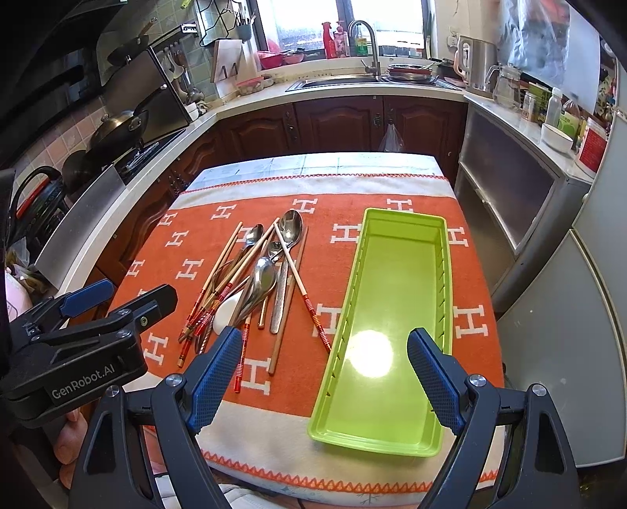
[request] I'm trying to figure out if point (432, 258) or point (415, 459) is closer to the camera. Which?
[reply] Point (415, 459).
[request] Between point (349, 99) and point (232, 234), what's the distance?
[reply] 78.7 cm.
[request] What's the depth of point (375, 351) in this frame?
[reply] 25.9 cm.
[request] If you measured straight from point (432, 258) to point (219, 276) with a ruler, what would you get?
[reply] 32.5 cm.
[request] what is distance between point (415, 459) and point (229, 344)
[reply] 22.4 cm.
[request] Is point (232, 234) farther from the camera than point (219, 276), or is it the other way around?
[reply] Point (232, 234).
